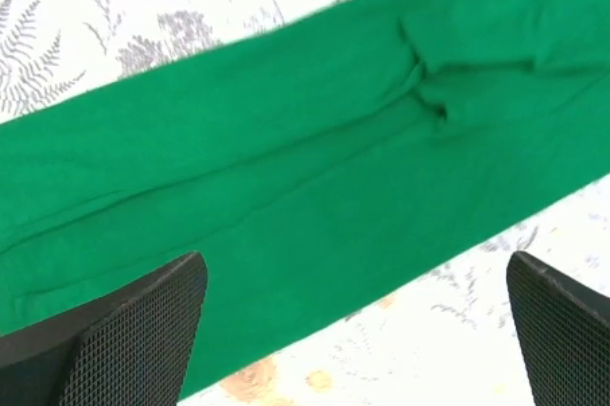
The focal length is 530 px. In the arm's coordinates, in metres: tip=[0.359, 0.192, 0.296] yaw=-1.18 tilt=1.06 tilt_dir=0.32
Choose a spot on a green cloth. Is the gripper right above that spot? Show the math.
Green cloth: pixel (337, 152)
Going straight down, the gripper lands at: (312, 284)
Gap right in the image ≈ 0.018 m
Gap up in the image ≈ 0.108 m
Image right, in the arm's axes = (cos(yaw), sin(yaw)) = (cos(-1.18), sin(-1.18)) = (0.381, -0.925)
Image up, in the arm's axes = (-sin(yaw), cos(yaw)) = (0.925, 0.381)
Move = gap right · image right + gap up · image up = 0.018 · (0.381, -0.925) + 0.108 · (0.925, 0.381) = (0.107, 0.024) m
New position = tip + move = (0.359, 0.192) + (0.107, 0.024) = (0.466, 0.216) m
Length of the move = √(0.107² + 0.024²) = 0.110 m
Lined up (within 0.02 m)? 0.110 ≥ 0.02, so no
